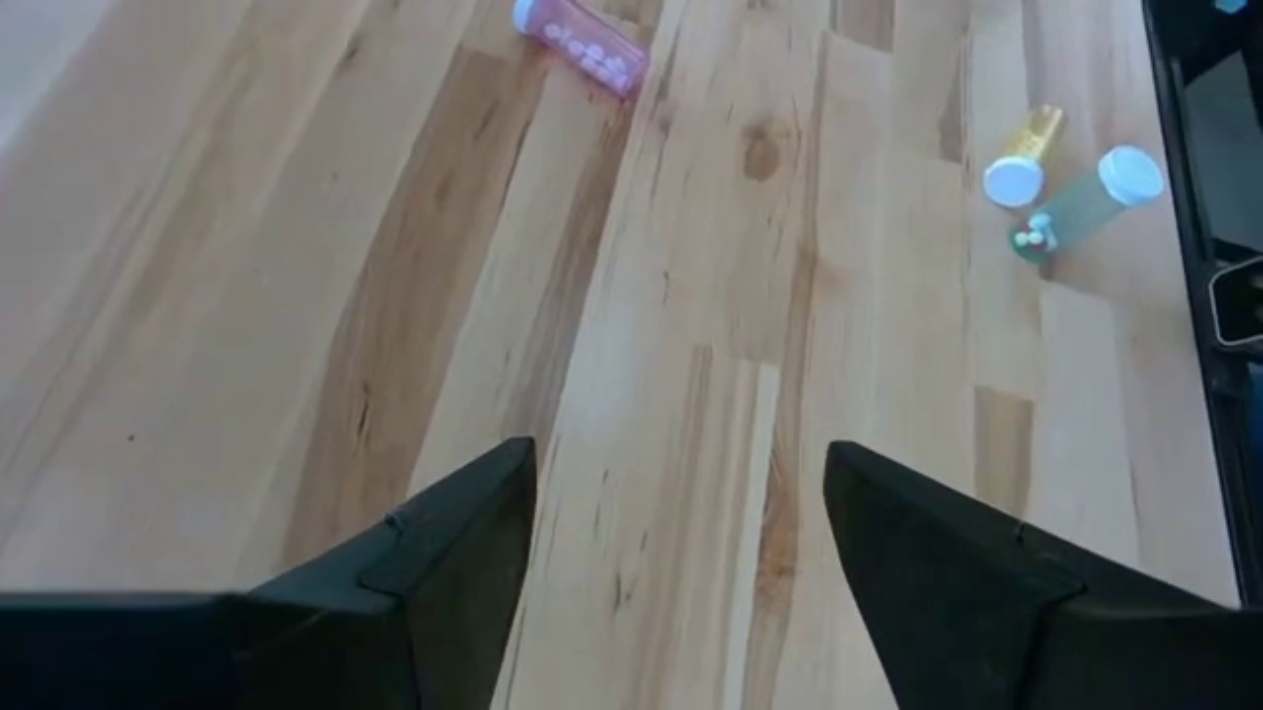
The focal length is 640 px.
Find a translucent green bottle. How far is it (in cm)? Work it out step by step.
Location: (1125, 184)
Edges: (1072, 182), (1098, 228)
Span in the image = sqrt((1098 - 1072)^2 + (228 - 182)^2) = 53 px
True span ≈ 2.5 cm
Depth = focal length * true span / span in the image = 640 * 2.5 / 53 = 30.2 cm
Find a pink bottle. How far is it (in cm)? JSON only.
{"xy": [612, 71], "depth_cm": 30.2}
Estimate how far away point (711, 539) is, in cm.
24.5
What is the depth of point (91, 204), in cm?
23.6
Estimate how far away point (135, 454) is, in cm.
21.2
